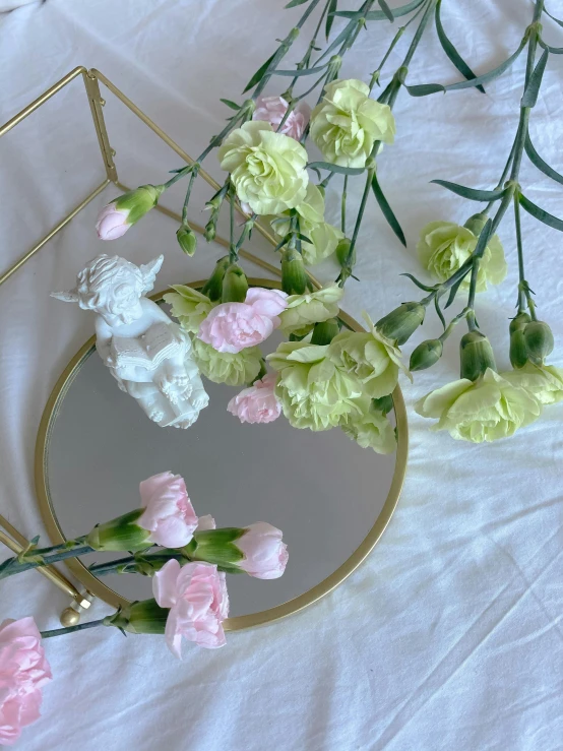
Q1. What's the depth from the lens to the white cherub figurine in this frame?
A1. Looks like 21.9 inches.

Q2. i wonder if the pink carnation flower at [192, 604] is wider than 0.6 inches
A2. yep

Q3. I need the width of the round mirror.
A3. It measures about 7.7 inches.

